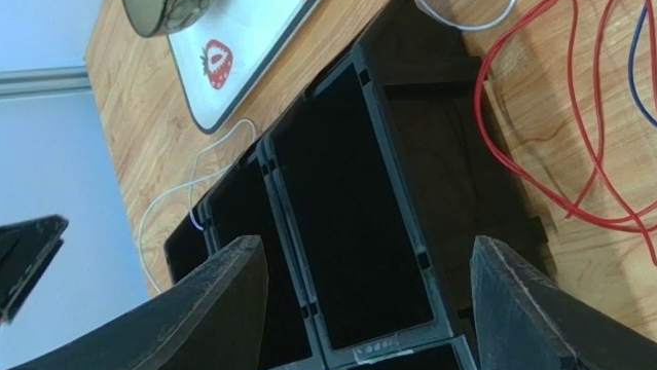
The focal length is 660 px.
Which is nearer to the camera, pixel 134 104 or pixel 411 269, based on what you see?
pixel 411 269

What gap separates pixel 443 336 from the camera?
287mm

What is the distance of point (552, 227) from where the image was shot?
33.1 centimetres

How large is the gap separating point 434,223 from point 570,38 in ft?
0.354

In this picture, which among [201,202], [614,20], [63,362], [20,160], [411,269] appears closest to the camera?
[63,362]

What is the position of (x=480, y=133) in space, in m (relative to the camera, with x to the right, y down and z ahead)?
(0.080, -0.027, 0.342)

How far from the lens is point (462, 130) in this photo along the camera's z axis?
13.10 inches

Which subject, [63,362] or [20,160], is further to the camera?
[20,160]

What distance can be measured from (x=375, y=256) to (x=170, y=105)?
42.9 cm

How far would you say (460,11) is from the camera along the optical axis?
1.175 ft

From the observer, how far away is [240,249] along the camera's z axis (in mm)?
131

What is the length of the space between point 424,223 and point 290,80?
26.4 cm

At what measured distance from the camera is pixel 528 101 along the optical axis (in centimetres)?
32.9

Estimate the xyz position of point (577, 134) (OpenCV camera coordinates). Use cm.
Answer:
(11.9, -2.4, 30.8)

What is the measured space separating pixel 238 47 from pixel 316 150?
0.209 metres

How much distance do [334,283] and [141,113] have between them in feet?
1.773

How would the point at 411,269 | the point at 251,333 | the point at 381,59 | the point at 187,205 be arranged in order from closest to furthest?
the point at 251,333 → the point at 381,59 → the point at 411,269 → the point at 187,205

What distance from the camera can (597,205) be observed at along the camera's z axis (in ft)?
1.002

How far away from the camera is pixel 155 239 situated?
2.933ft

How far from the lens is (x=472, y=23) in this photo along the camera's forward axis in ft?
1.151

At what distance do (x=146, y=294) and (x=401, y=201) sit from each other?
77.0cm

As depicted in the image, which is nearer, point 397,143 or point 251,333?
point 251,333

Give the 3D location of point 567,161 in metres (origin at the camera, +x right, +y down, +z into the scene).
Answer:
(0.116, -0.011, 0.316)
